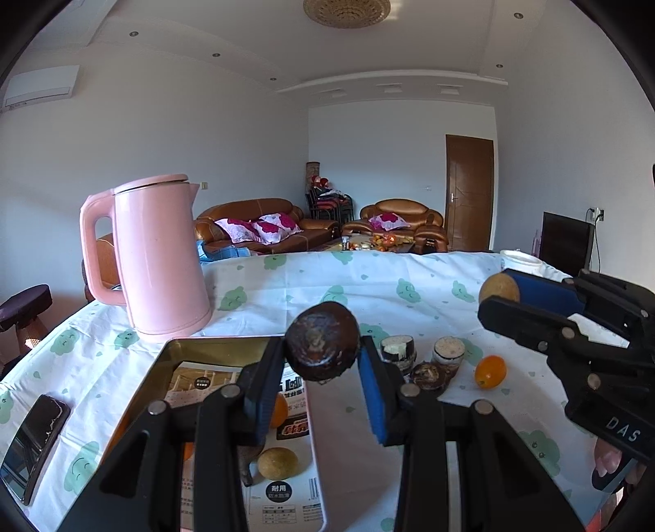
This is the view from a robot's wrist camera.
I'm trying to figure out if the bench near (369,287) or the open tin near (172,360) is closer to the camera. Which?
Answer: The open tin
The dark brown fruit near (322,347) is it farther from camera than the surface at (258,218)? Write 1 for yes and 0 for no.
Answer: 0
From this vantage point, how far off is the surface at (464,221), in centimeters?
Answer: About 375.7 centimeters
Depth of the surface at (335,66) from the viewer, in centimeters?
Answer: About 263.6 centimeters
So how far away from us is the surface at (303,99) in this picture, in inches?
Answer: About 148.0 inches
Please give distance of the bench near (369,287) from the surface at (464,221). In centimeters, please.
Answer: About 421.2 centimeters
